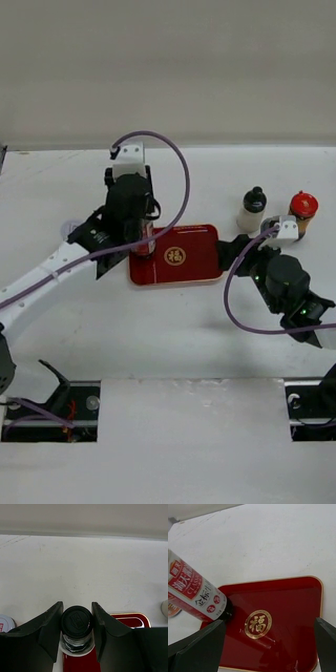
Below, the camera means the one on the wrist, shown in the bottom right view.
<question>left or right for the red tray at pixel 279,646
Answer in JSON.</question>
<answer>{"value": "right"}</answer>
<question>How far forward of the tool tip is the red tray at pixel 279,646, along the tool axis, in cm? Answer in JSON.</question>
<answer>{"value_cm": 6.1}</answer>
